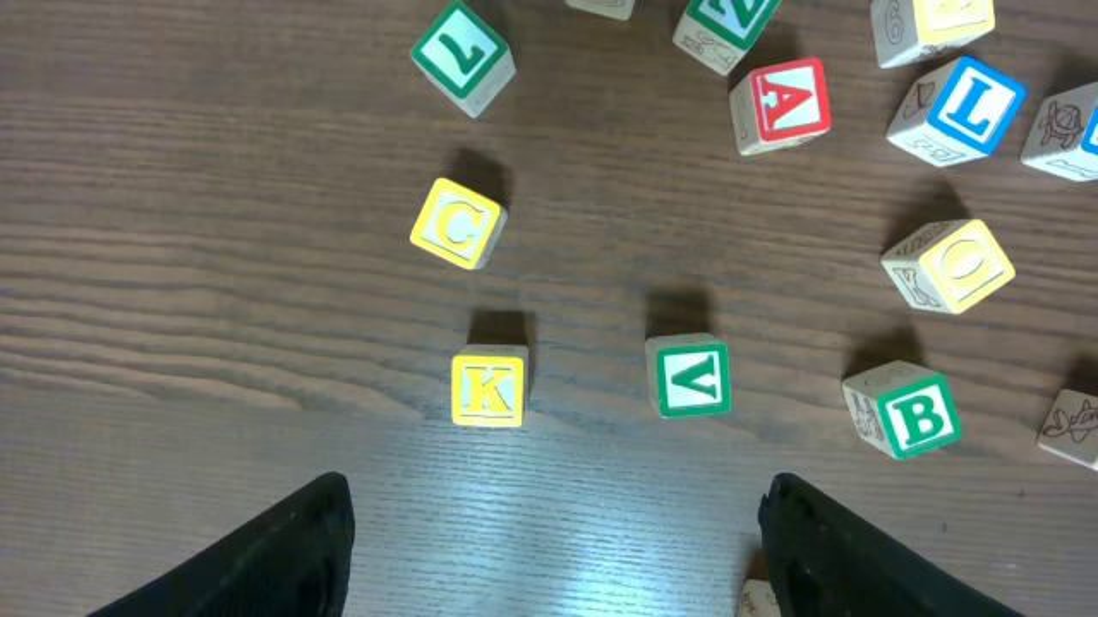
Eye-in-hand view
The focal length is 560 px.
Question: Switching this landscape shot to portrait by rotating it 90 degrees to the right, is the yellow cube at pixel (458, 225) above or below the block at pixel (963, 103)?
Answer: above

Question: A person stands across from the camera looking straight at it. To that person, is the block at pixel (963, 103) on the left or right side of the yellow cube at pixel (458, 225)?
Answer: left

